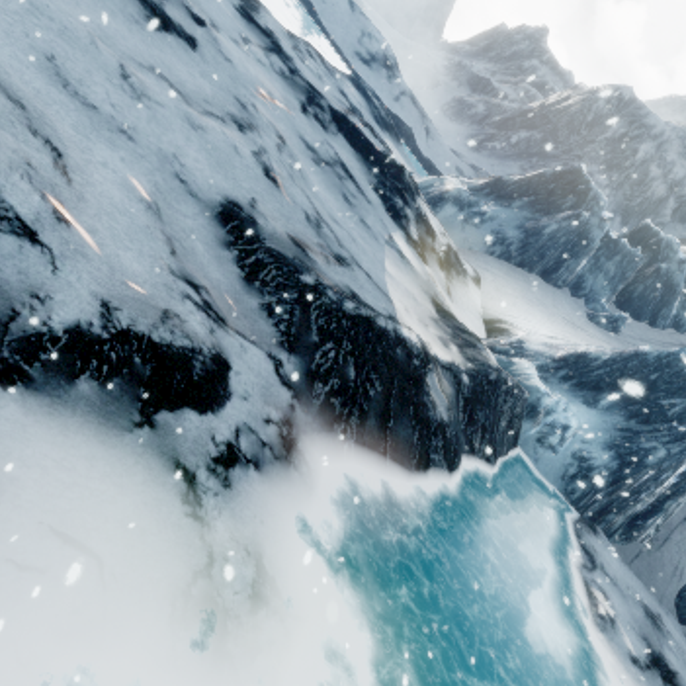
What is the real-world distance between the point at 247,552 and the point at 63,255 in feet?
10.6

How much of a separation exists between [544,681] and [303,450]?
247 inches

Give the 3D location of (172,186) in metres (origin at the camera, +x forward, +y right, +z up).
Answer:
(9.17, -2.32, 2.18)

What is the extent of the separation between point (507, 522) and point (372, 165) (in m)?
12.2

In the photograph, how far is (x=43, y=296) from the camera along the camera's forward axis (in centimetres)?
565

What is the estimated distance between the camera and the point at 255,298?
8.99 metres

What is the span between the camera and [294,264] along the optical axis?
32.4ft

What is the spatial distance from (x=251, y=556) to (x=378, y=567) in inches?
105

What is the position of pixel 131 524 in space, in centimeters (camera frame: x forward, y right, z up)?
(525, -167, -148)

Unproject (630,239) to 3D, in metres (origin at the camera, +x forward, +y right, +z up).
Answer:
(36.55, 17.60, 6.30)

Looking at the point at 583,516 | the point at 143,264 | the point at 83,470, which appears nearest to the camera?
the point at 83,470

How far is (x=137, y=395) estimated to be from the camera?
5.98 meters

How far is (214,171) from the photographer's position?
10462mm

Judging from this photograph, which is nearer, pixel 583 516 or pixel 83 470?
pixel 83 470

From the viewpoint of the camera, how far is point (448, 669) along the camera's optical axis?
8.04m

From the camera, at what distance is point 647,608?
16357 mm

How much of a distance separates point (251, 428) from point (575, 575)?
10960mm

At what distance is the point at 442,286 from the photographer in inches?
816

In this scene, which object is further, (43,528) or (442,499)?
(442,499)

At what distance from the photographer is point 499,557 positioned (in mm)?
11905

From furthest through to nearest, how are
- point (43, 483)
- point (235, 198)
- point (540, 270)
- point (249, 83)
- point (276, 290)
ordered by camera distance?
point (540, 270)
point (249, 83)
point (235, 198)
point (276, 290)
point (43, 483)

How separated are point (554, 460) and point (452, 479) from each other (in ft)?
25.9

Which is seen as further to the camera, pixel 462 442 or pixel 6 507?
pixel 462 442
